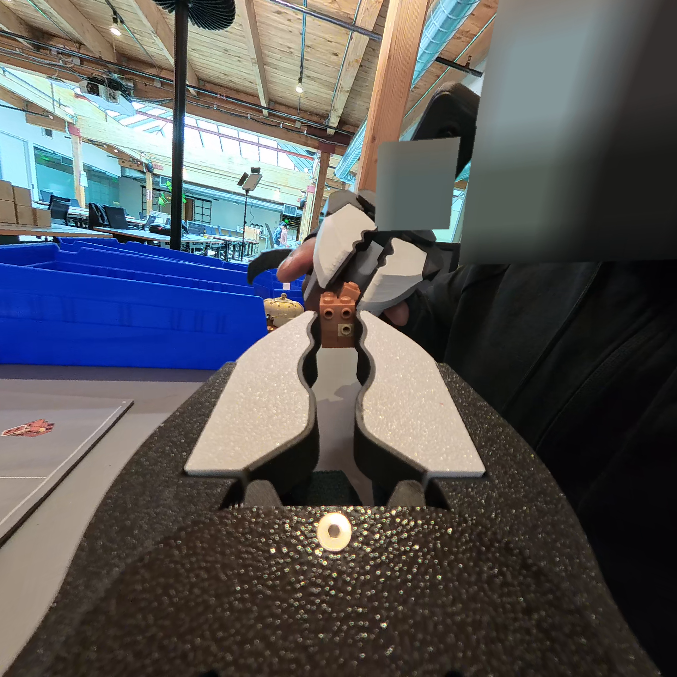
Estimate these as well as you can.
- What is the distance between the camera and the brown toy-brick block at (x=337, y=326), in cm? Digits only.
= 13.4
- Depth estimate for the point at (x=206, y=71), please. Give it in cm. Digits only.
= 458.4
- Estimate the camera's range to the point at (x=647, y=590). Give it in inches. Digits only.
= 6.0
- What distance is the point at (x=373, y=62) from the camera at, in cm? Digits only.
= 363.7
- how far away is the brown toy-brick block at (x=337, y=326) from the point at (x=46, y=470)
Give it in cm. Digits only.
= 21.2
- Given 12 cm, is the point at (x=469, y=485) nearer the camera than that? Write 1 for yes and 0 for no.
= 1
